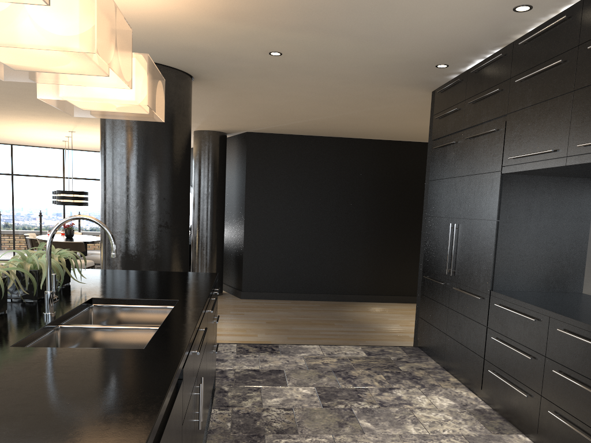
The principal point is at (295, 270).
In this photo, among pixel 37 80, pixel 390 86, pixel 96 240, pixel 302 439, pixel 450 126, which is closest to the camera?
pixel 37 80

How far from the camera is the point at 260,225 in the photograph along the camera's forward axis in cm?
840

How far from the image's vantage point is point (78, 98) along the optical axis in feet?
8.46

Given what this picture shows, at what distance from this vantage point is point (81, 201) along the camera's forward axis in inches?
363

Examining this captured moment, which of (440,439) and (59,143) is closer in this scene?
(440,439)

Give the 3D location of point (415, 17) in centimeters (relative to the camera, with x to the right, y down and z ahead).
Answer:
(73, -154, 310)

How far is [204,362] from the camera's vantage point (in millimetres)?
2554

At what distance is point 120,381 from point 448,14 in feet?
9.29

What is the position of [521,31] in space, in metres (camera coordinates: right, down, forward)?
(1.45, -1.53, 3.26)

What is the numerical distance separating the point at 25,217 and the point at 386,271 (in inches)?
349

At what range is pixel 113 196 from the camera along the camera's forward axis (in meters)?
4.41

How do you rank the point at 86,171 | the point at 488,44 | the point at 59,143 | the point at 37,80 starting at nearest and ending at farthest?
the point at 37,80
the point at 488,44
the point at 59,143
the point at 86,171

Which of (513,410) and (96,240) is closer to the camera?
(513,410)

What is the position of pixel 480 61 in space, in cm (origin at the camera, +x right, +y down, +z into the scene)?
(143, -161, 393)

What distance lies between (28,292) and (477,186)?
10.2ft

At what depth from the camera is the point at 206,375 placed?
2711 millimetres

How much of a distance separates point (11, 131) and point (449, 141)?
8.46 metres

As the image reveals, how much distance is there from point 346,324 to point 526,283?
3533 mm

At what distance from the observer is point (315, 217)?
334 inches

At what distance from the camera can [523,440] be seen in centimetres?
307

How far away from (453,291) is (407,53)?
1914 mm

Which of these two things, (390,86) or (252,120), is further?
(252,120)

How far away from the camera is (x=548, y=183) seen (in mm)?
3553
